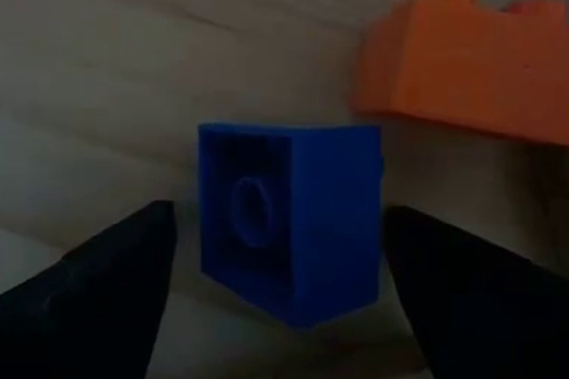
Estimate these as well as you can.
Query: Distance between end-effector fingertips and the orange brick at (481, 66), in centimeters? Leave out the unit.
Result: 5.3
